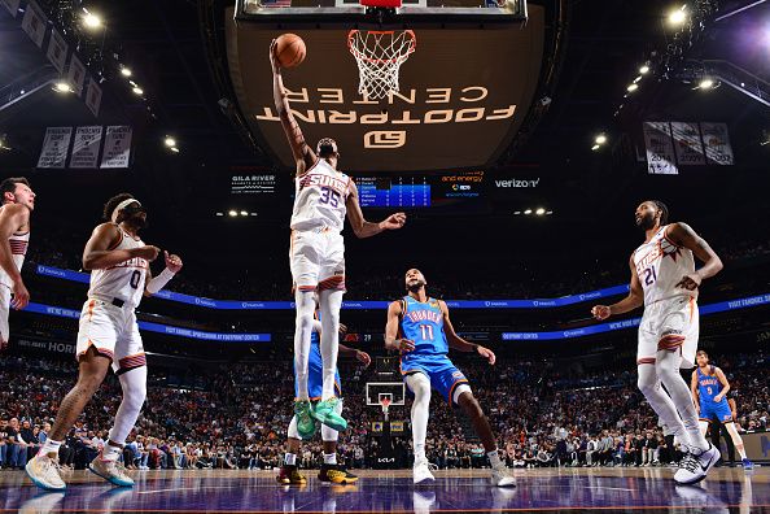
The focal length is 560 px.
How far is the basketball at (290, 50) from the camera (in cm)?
462.9
